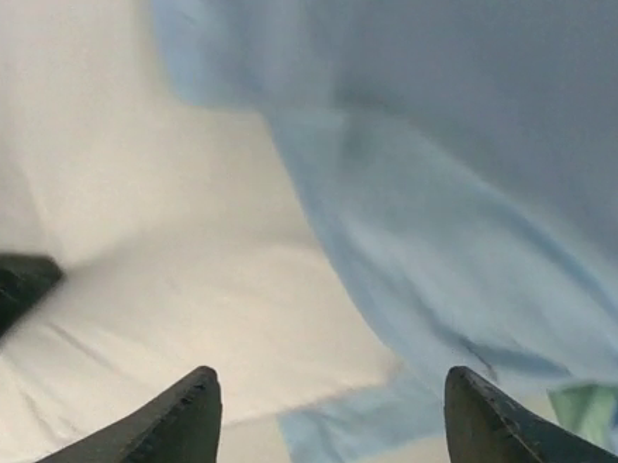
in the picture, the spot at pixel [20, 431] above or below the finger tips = below
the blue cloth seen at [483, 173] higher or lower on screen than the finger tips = higher
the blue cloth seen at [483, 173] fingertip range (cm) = 12.8
